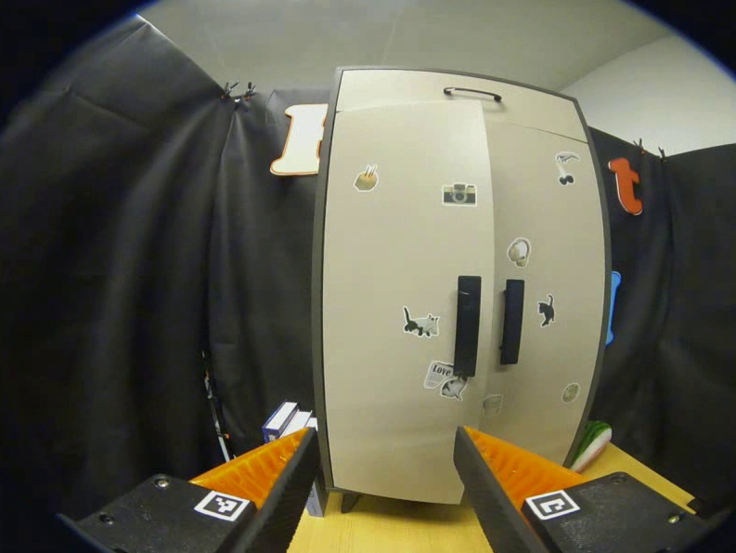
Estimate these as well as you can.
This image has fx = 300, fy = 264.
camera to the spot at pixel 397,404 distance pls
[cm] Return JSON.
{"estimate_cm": 39.4}
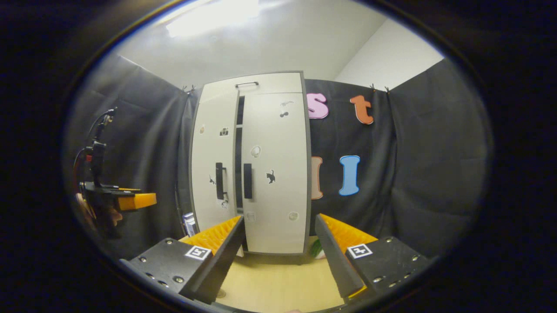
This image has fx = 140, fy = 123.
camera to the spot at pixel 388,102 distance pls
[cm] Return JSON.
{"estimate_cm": 88.5}
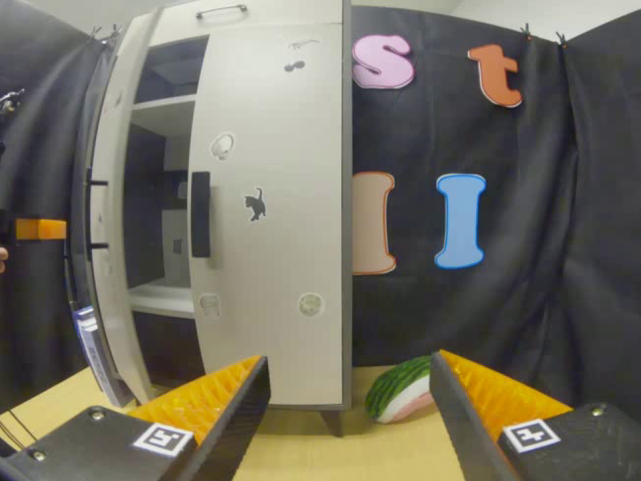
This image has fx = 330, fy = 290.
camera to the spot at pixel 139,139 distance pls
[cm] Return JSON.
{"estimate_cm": 66.9}
